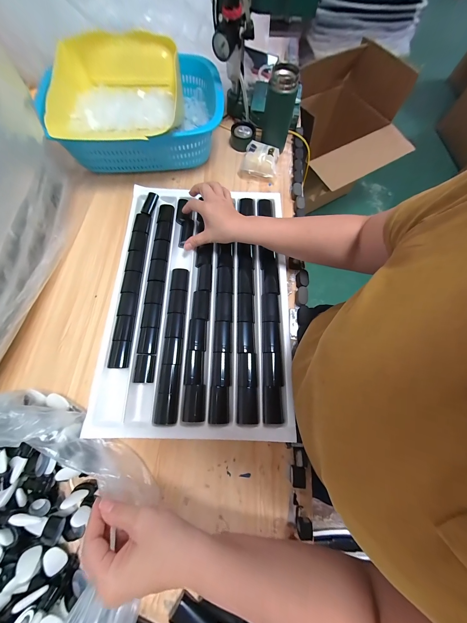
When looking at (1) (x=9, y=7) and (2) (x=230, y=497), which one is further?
(1) (x=9, y=7)

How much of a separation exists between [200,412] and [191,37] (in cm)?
80.2

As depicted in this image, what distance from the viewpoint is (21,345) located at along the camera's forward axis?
38.2 cm

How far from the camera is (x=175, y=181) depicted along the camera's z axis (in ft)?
1.748

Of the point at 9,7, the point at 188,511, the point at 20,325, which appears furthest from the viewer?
the point at 9,7

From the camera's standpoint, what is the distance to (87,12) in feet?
1.458

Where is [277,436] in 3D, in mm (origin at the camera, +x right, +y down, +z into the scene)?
(70, 198, 343)

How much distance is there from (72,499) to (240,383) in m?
0.279

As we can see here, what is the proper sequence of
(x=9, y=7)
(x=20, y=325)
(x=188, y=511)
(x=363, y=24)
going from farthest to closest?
(x=363, y=24)
(x=9, y=7)
(x=20, y=325)
(x=188, y=511)

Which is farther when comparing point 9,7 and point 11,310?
point 9,7

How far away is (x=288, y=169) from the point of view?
551 mm

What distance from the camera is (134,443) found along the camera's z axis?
354 millimetres

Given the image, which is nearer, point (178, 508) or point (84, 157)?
point (178, 508)

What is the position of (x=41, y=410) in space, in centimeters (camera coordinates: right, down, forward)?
(-26.1, 13.5, 29.4)

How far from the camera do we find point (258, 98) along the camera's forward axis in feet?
1.884

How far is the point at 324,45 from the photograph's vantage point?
1155 millimetres

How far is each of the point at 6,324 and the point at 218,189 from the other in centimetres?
42.7

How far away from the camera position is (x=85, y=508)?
1.009 ft

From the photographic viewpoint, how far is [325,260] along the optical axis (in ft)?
1.281

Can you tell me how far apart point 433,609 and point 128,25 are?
3.087ft

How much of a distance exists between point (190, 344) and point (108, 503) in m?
0.223

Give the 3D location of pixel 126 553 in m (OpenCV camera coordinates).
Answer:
(-0.103, 0.234, 0.208)

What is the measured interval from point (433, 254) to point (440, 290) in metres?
0.036
